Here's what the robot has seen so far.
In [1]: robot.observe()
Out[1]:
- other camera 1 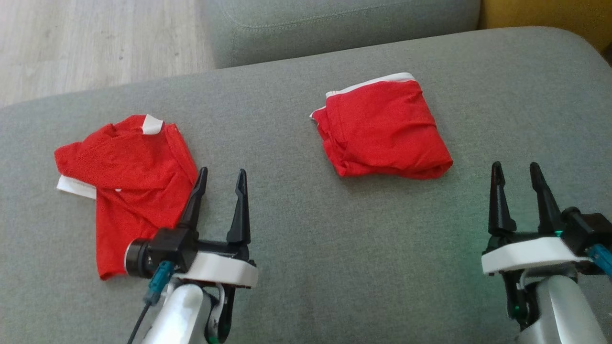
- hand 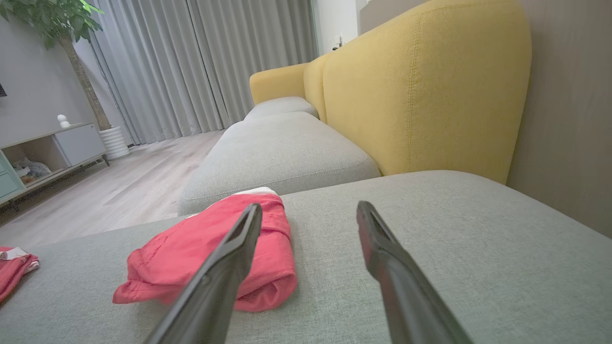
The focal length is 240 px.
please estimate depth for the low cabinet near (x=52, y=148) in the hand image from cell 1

2.01 m

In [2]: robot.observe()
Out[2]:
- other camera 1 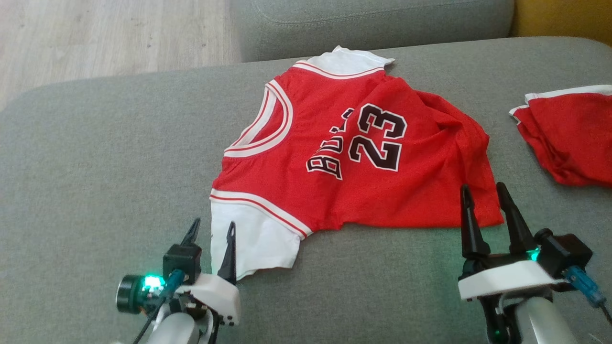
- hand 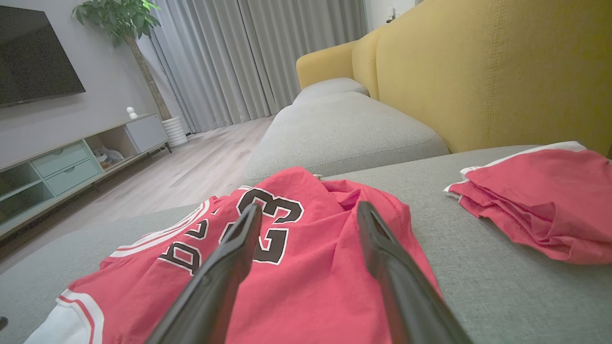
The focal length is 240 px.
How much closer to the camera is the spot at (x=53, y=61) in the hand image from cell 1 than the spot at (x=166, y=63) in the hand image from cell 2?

1.00 m

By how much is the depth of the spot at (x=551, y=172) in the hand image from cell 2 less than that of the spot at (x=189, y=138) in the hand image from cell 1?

3.08 m

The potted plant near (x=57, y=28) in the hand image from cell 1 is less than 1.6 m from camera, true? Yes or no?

no

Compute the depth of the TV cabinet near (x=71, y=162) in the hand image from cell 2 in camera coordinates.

1.78 m

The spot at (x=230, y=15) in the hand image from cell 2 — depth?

3.08 m

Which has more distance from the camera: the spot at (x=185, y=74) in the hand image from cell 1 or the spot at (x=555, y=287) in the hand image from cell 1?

the spot at (x=185, y=74) in the hand image from cell 1

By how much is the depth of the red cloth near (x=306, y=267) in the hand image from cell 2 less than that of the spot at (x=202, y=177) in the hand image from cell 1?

0.45 m

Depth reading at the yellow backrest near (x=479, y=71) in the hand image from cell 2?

0.46 m

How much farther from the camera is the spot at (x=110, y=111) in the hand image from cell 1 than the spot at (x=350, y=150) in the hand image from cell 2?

2.50 m

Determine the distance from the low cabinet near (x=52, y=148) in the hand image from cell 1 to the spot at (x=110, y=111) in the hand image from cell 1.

1.34 m

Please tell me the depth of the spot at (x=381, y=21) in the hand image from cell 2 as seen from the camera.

2.23 m

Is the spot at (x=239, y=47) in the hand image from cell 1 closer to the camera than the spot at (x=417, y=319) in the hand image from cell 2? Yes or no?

no

